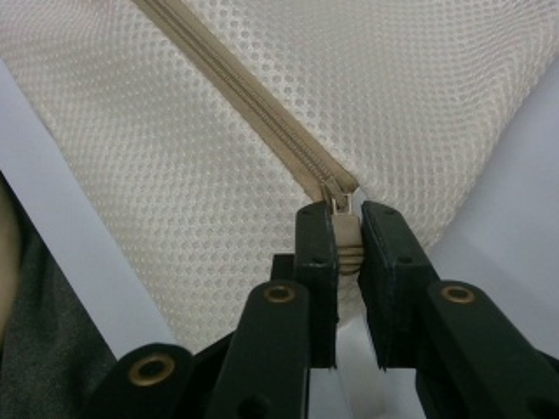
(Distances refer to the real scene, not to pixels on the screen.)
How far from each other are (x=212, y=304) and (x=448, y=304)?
6.2 centimetres

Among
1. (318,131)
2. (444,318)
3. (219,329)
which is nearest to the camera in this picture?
(444,318)

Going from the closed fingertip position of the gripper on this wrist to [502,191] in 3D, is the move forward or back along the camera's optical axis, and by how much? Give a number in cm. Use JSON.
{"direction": "forward", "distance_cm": 2.4}

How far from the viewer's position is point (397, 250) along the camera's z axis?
74 mm

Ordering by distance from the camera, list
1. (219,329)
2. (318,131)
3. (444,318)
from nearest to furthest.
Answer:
1. (444,318)
2. (219,329)
3. (318,131)

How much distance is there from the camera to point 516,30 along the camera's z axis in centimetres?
14.9

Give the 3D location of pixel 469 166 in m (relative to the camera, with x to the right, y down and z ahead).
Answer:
(0.066, -0.015, 0.127)

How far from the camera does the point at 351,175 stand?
98mm

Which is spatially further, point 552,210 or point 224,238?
point 552,210

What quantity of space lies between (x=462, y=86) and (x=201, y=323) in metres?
0.130

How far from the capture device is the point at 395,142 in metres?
0.131

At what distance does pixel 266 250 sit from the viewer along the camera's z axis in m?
0.099

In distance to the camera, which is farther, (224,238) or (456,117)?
(456,117)

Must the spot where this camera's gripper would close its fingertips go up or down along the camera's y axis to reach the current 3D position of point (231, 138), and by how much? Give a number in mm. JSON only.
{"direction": "up", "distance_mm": 30}

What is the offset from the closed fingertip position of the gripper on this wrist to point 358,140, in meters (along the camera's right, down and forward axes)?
(0.009, -0.030, 0.016)

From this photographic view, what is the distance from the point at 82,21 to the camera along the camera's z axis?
0.525ft

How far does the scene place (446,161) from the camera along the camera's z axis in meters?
0.121

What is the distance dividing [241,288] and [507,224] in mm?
98

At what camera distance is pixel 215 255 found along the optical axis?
0.338ft

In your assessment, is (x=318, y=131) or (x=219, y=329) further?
(x=318, y=131)

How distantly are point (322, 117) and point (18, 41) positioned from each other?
5.53 inches

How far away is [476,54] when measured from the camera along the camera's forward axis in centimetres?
15.0

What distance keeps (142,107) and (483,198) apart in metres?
0.133

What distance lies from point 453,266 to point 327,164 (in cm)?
6.5

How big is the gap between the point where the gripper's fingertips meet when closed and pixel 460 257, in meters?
0.050

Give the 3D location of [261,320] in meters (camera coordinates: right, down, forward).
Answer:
(-0.003, 0.018, 0.062)

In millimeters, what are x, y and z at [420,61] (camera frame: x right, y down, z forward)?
(58, -61, 153)
